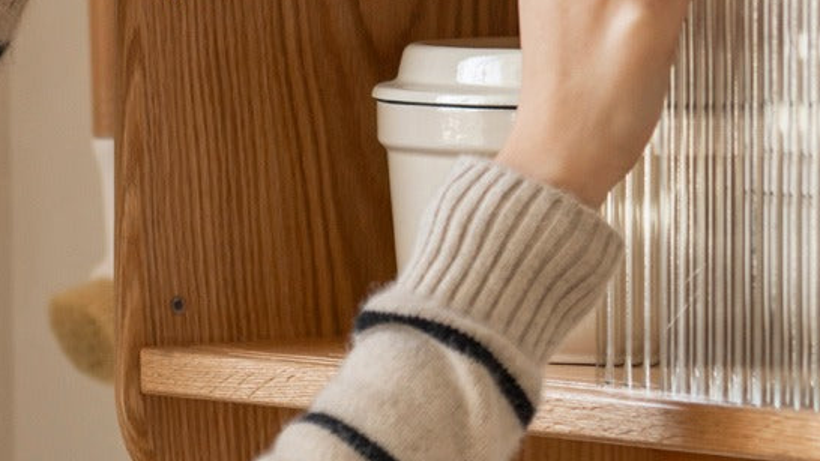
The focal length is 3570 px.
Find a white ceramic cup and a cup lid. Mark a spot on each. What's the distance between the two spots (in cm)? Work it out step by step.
White ceramic cup: at (454, 129), depth ~ 157.9 cm
Cup lid: at (457, 74), depth ~ 157.8 cm
Offset in the image plane ~ 2.5 cm
Depth offset = 157.9 - 157.8 = 0.1 cm
Total distance = sqrt(offset in the image plane**2 + depth offset**2) = sqrt(2.5**2 + 0.1**2) = 2.5 cm
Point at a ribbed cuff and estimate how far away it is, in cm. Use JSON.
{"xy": [512, 256], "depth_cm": 140.9}
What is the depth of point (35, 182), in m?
2.075
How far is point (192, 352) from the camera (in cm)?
159.5
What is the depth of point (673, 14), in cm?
145.6
